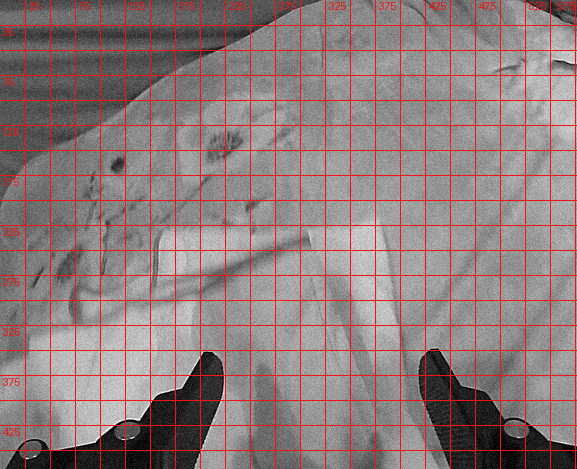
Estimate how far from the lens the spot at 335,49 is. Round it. 48 cm.
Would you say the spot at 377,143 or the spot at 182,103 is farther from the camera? The spot at 182,103.
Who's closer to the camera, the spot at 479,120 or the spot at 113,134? The spot at 479,120.
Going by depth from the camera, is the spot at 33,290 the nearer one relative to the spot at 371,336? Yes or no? No.
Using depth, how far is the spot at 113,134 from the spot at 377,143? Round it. 53 cm.
